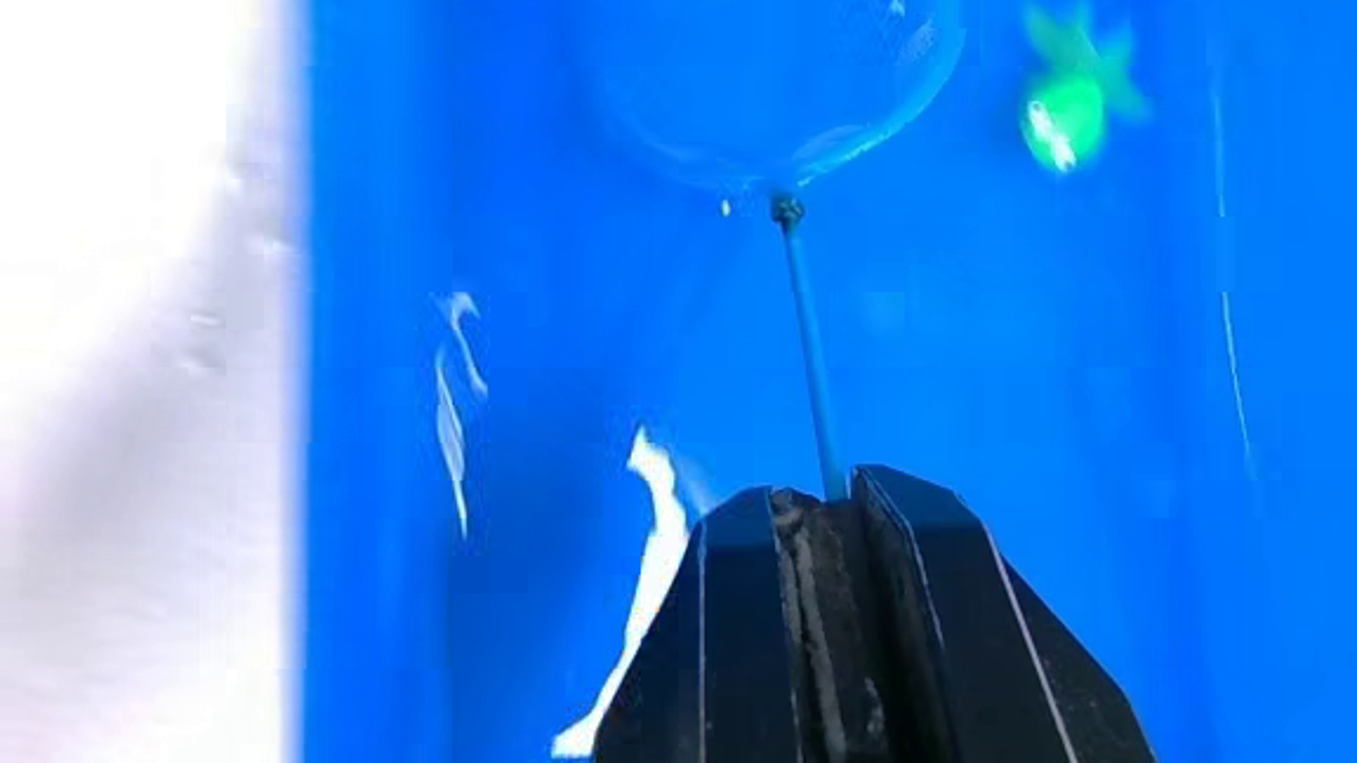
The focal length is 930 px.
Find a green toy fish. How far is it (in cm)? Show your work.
Pixel: (1087, 85)
Endpoints: (1072, 16), (1090, 159)
Size in the image = sqrt((1090 - 1072)^2 + (159 - 16)^2) = 144 px
Real size: about 2.9 cm
Distance from the camera = focal length * real size / size in the image = 930 * 2.9 / 144 = 18.7 cm
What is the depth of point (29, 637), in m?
0.132
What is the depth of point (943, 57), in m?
0.161
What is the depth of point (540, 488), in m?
0.151
